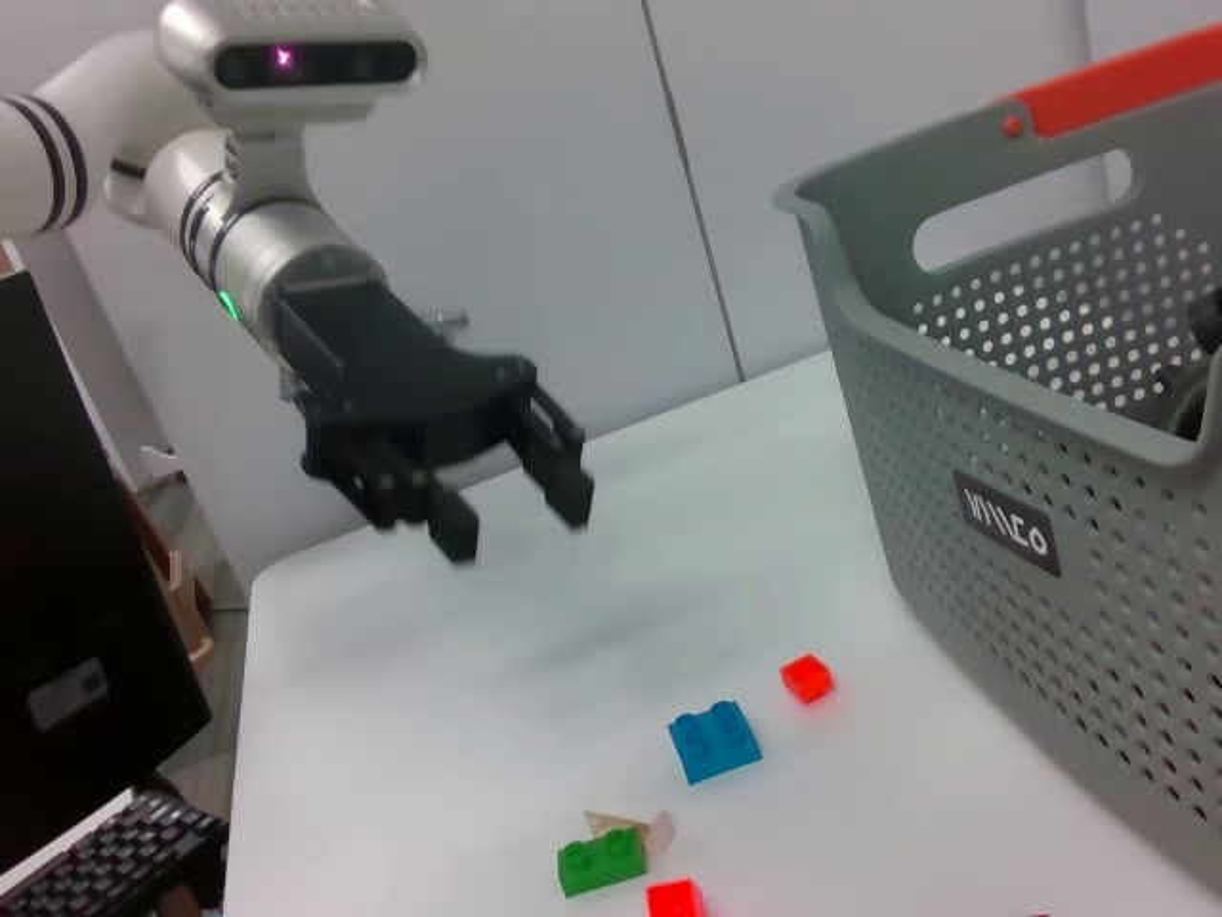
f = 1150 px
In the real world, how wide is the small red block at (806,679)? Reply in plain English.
I'd estimate 19 mm.
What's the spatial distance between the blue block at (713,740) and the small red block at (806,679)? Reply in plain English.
Around 48 mm, point to point.
